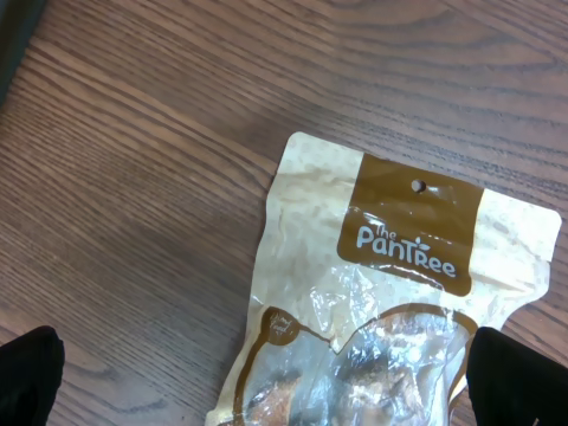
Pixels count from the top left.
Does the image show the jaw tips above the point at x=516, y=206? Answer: no
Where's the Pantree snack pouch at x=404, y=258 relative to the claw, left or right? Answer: right
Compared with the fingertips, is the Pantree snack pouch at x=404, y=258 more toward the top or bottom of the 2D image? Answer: top
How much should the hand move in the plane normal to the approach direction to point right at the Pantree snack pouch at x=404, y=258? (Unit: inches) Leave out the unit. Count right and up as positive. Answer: [3.0, -1.4]
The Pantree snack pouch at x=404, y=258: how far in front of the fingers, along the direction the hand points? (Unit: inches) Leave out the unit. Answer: 3.8
